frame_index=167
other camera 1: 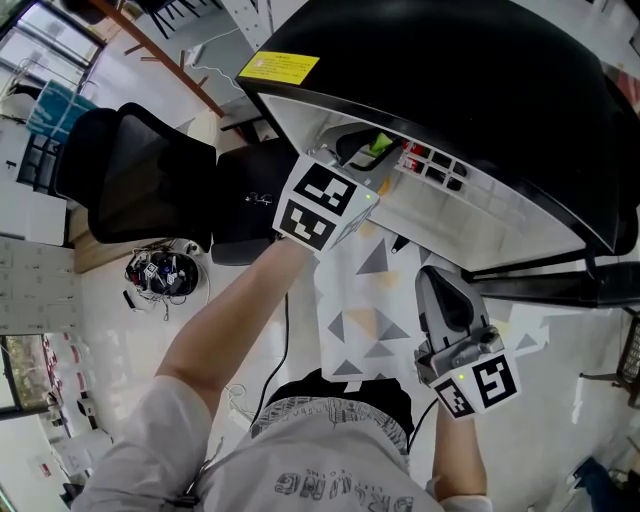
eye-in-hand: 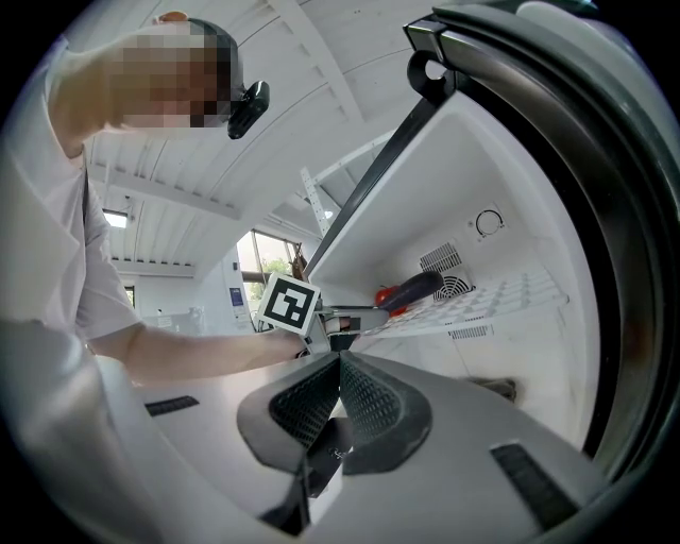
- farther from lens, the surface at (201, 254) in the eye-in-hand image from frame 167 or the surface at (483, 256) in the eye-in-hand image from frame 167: surface at (201, 254) in the eye-in-hand image from frame 167
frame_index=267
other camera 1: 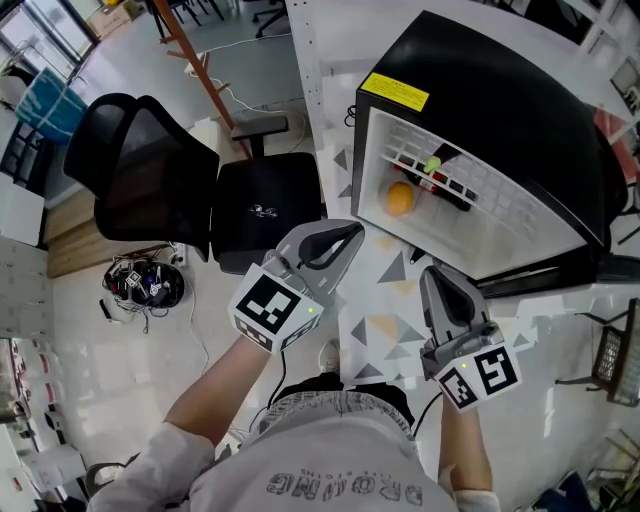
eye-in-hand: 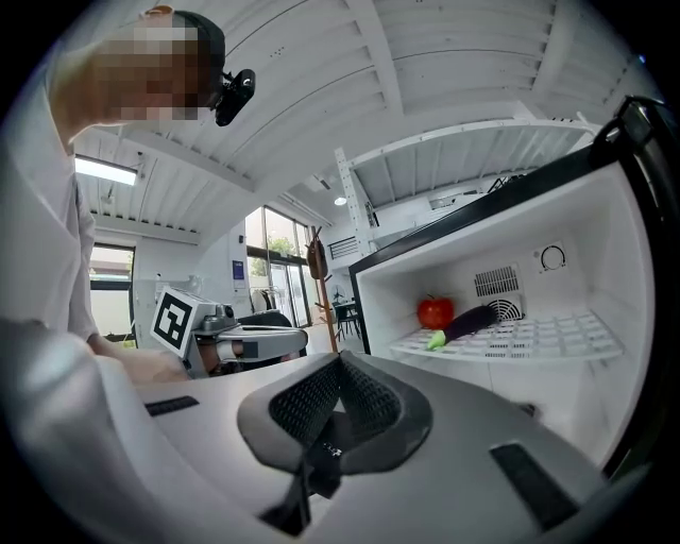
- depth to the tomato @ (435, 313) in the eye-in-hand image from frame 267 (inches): 12.2
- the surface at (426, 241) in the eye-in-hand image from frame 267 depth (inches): 7.0
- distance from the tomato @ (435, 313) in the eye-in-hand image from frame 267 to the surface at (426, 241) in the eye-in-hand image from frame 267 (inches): 8.1
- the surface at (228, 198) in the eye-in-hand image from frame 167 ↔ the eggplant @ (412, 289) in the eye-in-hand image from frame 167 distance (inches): 91.2
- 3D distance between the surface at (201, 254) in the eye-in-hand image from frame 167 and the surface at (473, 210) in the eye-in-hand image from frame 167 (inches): 136.2
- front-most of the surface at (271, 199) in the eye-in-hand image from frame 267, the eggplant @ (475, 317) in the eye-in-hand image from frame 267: eggplant @ (475, 317) in the eye-in-hand image from frame 267
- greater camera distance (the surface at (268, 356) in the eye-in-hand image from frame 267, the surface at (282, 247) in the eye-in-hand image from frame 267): surface at (282, 247) in the eye-in-hand image from frame 267
